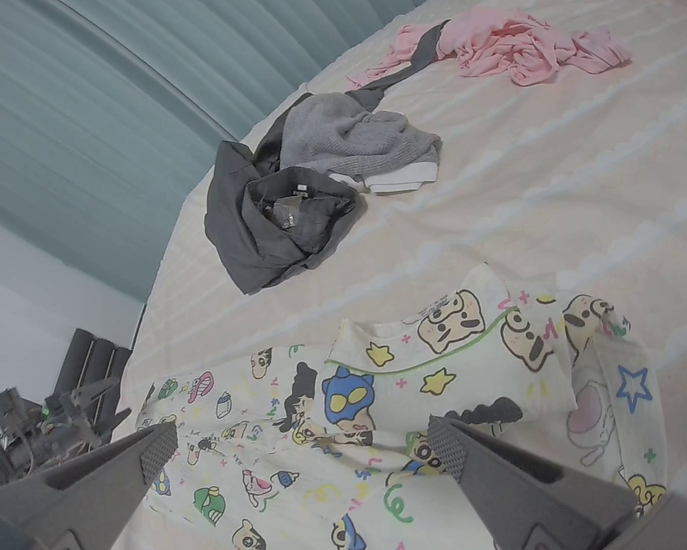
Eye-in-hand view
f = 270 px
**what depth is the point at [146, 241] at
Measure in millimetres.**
Estimated at 1581 millimetres.

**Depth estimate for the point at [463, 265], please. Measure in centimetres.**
Approximately 22.0 centimetres.

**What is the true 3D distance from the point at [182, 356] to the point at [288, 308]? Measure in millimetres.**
Around 262 millimetres, point to point.

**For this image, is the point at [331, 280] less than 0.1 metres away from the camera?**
No.

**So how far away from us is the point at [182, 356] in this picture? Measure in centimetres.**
It's about 41.0 centimetres away.

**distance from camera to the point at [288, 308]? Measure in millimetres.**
That's 317 millimetres.

